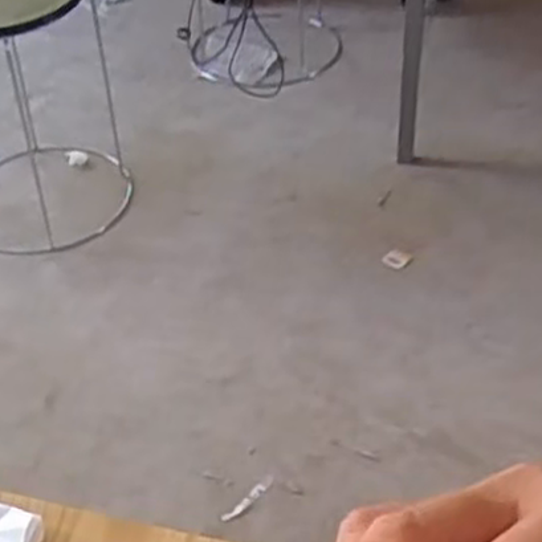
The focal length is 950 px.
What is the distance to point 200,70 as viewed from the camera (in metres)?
1.897

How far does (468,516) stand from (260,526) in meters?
0.964

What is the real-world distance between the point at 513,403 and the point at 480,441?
93mm

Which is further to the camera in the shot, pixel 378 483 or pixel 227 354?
pixel 227 354

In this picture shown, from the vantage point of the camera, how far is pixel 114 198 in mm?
1641

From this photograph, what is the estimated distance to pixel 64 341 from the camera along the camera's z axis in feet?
4.653

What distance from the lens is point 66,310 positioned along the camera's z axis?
4.817 ft

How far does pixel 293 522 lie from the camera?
3.852 ft

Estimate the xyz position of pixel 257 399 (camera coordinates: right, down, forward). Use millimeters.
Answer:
(-20, 180, 1321)

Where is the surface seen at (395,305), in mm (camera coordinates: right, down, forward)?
(183, 52, 1434)

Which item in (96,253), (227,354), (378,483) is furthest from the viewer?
(96,253)

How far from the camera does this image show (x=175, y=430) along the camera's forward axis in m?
1.280

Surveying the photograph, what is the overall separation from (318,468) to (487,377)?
0.287 meters

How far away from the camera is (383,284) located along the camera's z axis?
1.457 metres

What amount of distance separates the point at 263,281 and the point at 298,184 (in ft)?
0.877

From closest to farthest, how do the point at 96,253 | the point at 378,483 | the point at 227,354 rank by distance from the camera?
the point at 378,483 < the point at 227,354 < the point at 96,253

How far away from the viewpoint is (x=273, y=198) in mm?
1635

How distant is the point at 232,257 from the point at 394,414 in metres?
0.375

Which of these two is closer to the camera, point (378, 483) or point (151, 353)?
point (378, 483)

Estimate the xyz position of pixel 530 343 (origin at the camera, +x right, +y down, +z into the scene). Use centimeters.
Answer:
(36.9, 10.5, 139.8)

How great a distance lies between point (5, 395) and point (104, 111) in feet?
2.311

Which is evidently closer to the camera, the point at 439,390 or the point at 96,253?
the point at 439,390

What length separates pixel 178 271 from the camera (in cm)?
150.6
